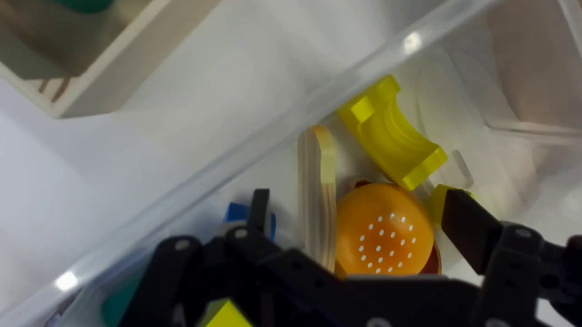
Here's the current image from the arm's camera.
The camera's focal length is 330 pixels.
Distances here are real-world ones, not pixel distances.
What is the Euclidean distance between the point at column 44, row 235 and the point at column 401, row 22? A rough figure will do.
243 millimetres.
What is the Euclidean distance between the point at column 113, row 53 and the point at column 564, row 262? A rough figure will do.
175 millimetres.
What is the Euclidean distance between the point at column 201, row 33 and the point at column 248, row 36? A rough figure will do.
26 millimetres.
What is the depth value of the point at column 401, row 22? A rough figure will do.
205 millimetres.
I want to know how far the point at column 201, row 33 is from the camera. A rough figure will do.
186 millimetres.
Depth to the point at column 248, row 36, please. A rough figure will do.
190 millimetres.
